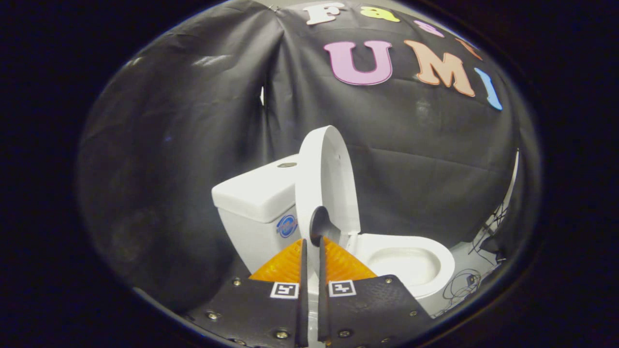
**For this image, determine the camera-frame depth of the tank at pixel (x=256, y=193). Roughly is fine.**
Approx. 7 inches

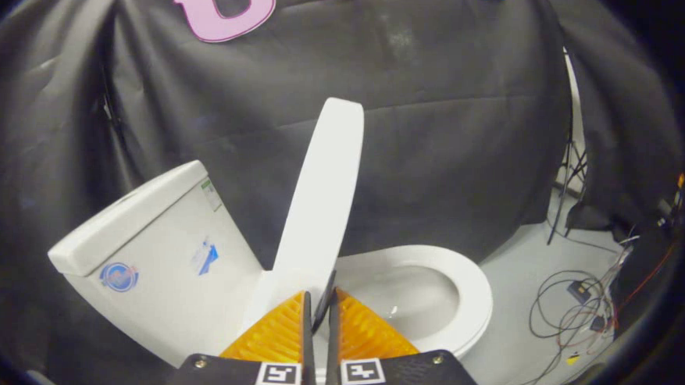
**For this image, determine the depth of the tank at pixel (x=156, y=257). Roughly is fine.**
Approx. 9 inches

